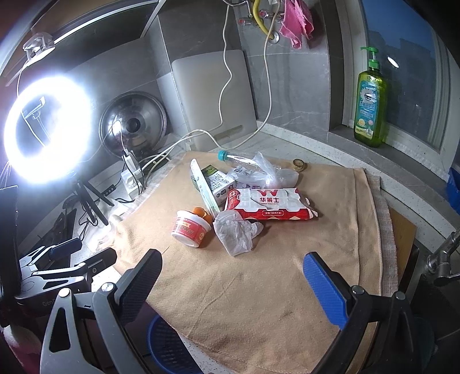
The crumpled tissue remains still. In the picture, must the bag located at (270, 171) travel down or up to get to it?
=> down
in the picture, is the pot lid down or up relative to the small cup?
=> up
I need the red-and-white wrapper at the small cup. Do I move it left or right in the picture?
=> left
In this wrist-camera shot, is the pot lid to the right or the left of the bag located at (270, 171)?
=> left
